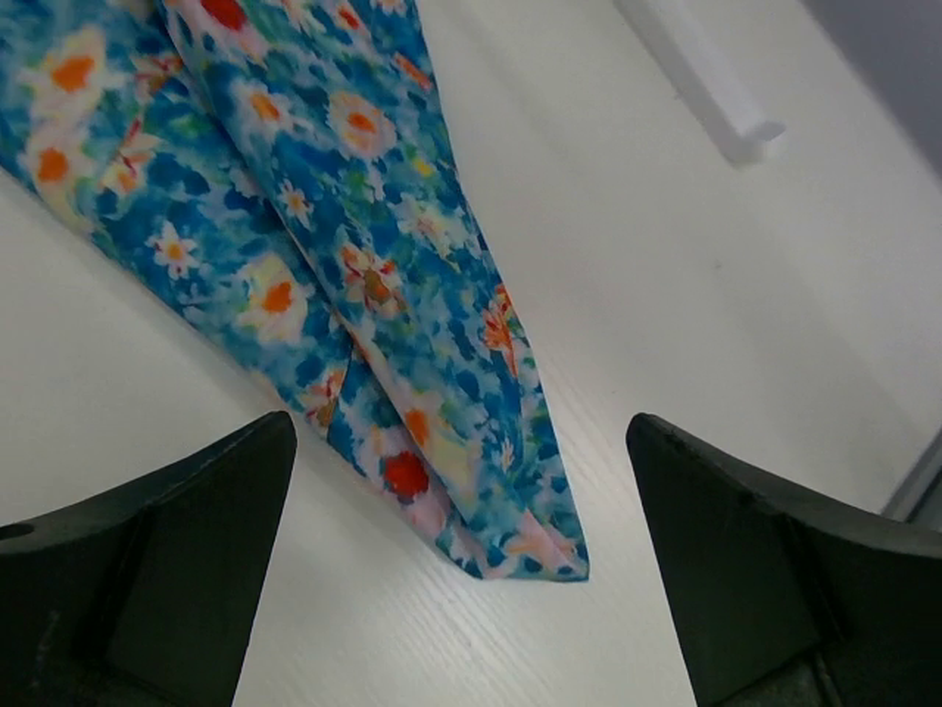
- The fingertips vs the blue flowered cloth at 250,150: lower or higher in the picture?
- The fingertips are lower in the picture.
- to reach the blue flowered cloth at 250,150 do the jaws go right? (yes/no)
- No
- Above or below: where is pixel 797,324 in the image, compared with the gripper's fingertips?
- Pixel 797,324 appears above the gripper's fingertips in the image.
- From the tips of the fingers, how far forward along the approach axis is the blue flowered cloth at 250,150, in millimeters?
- That'd be 134 millimeters.
